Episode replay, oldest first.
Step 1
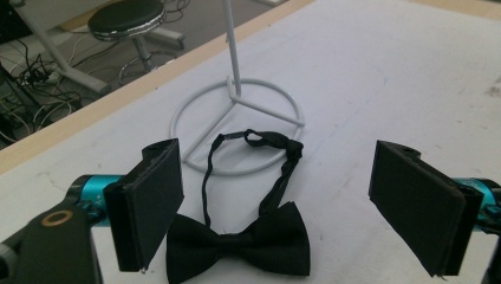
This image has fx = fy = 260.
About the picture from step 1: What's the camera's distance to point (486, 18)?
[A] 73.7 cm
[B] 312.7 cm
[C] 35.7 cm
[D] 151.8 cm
C
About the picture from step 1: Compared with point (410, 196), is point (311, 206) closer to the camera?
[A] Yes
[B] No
B
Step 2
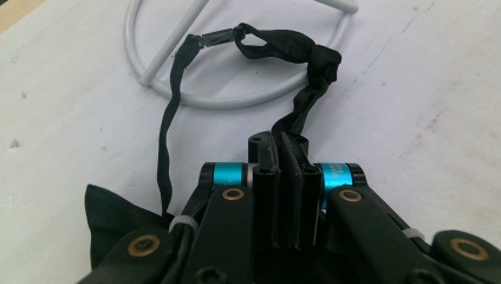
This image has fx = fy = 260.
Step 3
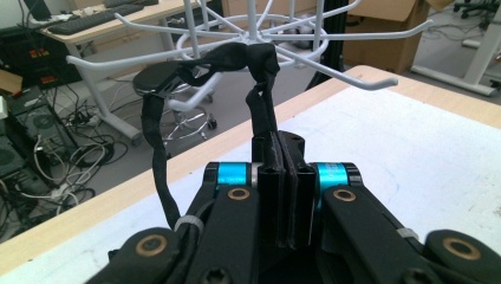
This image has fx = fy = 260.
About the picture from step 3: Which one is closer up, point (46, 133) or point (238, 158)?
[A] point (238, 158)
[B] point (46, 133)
A
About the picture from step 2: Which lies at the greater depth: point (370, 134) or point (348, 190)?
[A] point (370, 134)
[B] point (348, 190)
A
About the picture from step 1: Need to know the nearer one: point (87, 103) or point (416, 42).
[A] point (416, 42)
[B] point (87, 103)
A
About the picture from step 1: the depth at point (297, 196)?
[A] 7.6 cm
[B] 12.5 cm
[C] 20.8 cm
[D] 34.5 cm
C
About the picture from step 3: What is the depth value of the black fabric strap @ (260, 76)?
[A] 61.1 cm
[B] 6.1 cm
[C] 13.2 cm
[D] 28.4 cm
C
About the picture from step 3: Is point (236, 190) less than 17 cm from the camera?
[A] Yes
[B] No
A
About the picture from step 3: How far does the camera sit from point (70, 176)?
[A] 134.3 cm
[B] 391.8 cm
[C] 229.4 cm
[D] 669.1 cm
A
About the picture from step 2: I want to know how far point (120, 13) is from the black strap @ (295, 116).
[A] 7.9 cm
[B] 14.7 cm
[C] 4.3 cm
B
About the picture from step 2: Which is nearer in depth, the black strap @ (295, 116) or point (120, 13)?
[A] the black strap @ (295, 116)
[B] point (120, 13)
A
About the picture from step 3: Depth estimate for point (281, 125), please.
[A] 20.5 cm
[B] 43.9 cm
B
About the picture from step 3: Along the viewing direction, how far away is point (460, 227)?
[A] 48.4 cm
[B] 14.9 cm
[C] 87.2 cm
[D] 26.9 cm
D
